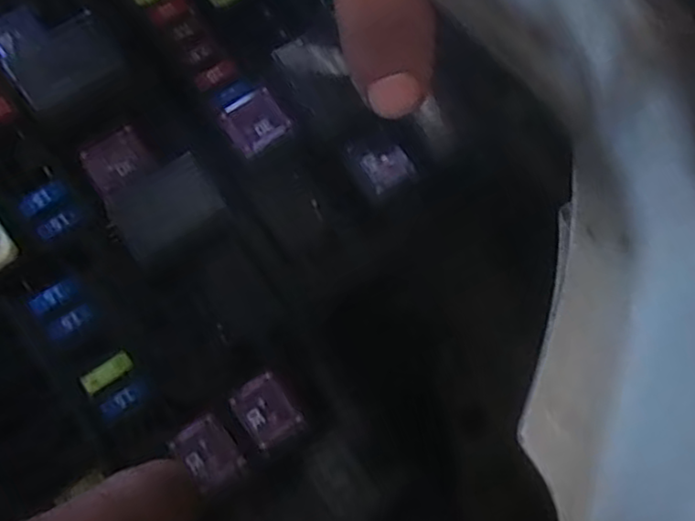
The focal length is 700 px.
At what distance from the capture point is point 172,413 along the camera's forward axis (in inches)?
6.13

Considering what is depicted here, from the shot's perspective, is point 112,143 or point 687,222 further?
point 112,143

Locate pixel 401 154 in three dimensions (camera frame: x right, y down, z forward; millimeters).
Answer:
(13, -25, 166)

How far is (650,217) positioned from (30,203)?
0.454 feet

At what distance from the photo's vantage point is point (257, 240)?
0.17 metres

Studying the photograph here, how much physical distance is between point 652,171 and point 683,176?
0.033 feet

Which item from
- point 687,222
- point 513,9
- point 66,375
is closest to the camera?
point 687,222

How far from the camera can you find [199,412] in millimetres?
156

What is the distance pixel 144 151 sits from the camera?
6.49 inches

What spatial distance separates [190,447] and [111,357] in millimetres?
27

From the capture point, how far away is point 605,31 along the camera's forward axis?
16.9 cm

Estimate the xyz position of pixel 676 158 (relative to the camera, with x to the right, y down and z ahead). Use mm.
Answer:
(70, -22, 148)

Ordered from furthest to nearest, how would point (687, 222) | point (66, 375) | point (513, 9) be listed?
point (513, 9)
point (66, 375)
point (687, 222)

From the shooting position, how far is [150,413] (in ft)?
0.51

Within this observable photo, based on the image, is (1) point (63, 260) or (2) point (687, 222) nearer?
(2) point (687, 222)

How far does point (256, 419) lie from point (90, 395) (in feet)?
0.12

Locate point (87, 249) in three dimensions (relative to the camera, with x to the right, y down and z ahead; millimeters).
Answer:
(-61, -2, 162)

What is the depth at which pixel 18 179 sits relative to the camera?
0.543 ft

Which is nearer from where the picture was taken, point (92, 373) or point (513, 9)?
point (92, 373)

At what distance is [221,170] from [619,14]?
3.98 inches

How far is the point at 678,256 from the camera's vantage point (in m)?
0.13

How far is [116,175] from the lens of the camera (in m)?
0.16
